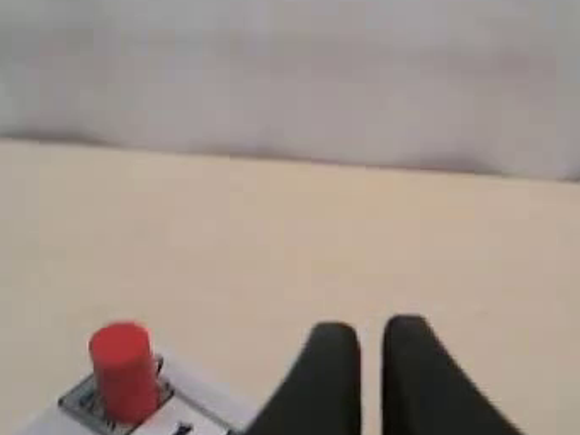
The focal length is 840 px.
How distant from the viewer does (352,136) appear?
71.3 cm

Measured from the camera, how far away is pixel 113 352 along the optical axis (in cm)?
48.5

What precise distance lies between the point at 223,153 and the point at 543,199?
279 millimetres

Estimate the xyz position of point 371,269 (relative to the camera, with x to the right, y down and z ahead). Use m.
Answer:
(0.060, 0.038, 0.616)

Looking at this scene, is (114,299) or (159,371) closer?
(159,371)

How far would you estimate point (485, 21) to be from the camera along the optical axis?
62.3cm

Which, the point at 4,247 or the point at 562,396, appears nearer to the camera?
the point at 562,396

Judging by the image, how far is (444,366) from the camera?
9.9cm

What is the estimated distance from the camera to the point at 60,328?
1.893 feet

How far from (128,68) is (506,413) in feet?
1.340

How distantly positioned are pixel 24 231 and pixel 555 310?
40.0 centimetres

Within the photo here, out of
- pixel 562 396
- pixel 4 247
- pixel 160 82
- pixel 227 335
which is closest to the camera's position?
pixel 562 396

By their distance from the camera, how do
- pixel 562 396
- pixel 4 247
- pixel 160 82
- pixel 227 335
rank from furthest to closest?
pixel 160 82
pixel 4 247
pixel 227 335
pixel 562 396

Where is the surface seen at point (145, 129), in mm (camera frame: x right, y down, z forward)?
(-127, -77, 744)

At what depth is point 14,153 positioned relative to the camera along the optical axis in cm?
74.6

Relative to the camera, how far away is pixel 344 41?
65.4 centimetres

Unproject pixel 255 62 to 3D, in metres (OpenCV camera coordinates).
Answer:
(-0.028, -0.127, 0.679)

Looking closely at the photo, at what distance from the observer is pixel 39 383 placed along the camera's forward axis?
0.540 metres

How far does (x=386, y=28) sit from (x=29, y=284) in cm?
32.5

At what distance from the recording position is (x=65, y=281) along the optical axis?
61.4cm

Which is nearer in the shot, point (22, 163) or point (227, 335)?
point (227, 335)

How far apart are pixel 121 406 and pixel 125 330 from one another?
4.5 centimetres

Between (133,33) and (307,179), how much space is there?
0.184 m
